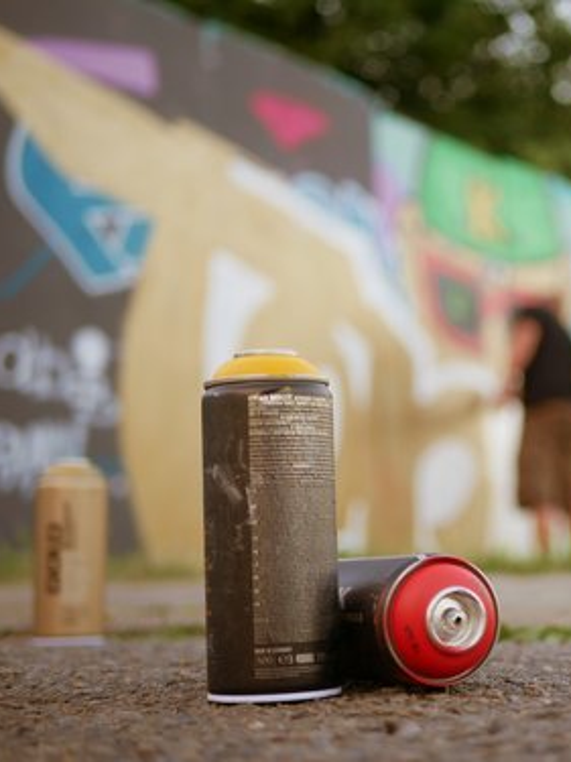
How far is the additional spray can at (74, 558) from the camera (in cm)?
133.5
